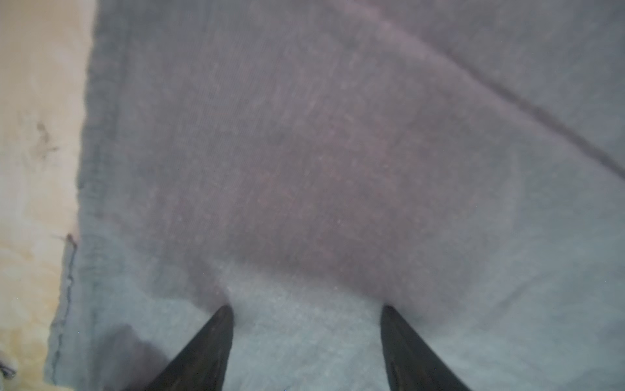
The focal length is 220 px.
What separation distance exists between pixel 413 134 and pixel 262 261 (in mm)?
71

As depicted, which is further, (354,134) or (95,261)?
(95,261)

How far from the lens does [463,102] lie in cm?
6.4

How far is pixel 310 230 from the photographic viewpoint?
8.3cm

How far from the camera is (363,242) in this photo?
3.26 inches

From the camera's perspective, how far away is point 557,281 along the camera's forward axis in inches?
3.14

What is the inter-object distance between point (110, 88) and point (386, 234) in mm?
106

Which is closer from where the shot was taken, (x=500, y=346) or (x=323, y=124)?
(x=323, y=124)

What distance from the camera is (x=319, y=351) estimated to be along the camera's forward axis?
0.105m

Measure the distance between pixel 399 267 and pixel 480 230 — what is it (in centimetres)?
3.0

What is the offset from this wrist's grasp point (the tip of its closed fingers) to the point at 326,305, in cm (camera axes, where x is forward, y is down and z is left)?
(0.1, -0.7, -1.0)

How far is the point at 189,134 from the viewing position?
7.5 cm

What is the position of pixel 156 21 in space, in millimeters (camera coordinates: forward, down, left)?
(65, -48, 44)

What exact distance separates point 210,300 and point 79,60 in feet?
0.316

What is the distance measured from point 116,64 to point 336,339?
130mm

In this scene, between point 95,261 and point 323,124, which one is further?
point 95,261

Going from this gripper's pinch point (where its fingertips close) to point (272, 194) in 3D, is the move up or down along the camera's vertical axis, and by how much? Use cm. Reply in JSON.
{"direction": "up", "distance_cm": 5.1}

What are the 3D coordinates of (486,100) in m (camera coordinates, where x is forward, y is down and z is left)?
(0.063, -0.026, -0.053)

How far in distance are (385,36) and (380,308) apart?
9.2cm

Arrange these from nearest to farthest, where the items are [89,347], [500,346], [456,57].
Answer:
[456,57] → [500,346] → [89,347]

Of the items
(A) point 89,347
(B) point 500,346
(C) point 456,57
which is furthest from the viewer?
(A) point 89,347

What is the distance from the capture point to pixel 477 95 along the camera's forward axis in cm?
6.3

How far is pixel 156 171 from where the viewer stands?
3.21 inches

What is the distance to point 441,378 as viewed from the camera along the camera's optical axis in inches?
2.30

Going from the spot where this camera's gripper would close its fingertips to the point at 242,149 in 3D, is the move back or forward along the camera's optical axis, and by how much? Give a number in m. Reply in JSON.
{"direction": "back", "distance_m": 0.019}

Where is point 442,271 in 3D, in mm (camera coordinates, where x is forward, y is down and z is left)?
(83, 27, -53)

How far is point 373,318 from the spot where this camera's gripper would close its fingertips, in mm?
31
